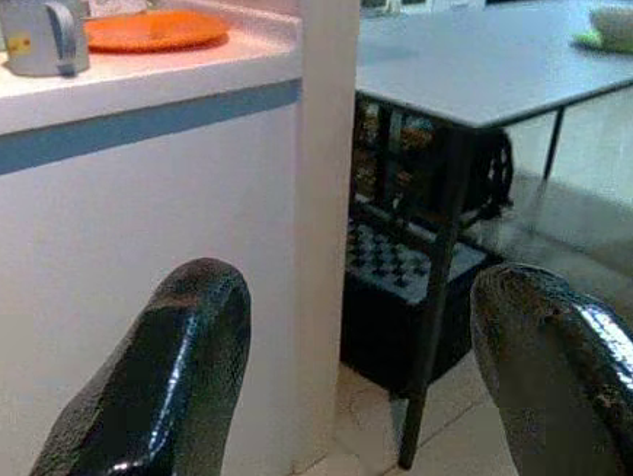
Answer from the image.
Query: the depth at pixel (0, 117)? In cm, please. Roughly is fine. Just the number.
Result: 52
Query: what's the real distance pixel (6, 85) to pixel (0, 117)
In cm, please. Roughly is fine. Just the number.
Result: 5
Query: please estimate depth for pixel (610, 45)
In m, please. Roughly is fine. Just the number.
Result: 1.18
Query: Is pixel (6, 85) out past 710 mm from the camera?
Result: No
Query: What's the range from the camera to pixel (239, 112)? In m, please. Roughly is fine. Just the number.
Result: 0.69
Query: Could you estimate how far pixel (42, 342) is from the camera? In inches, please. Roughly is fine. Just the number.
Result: 26
